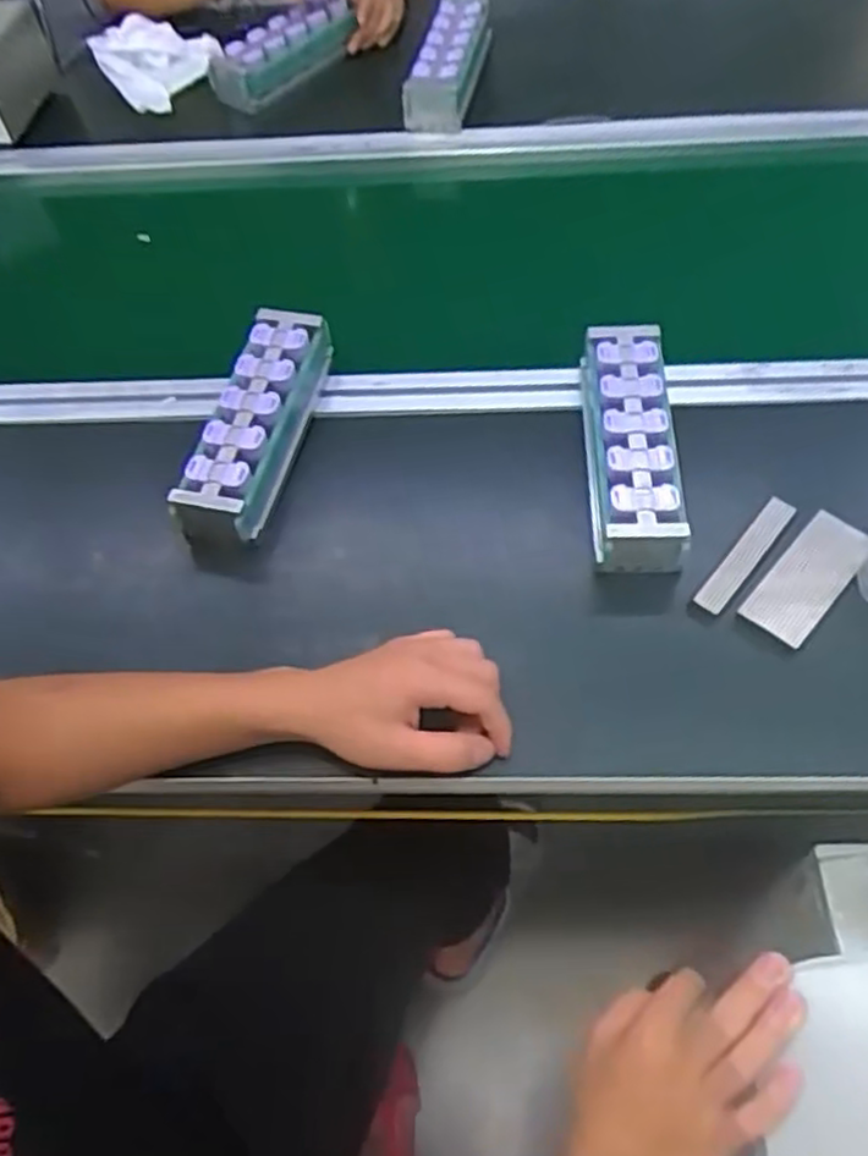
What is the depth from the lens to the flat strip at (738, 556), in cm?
58.2
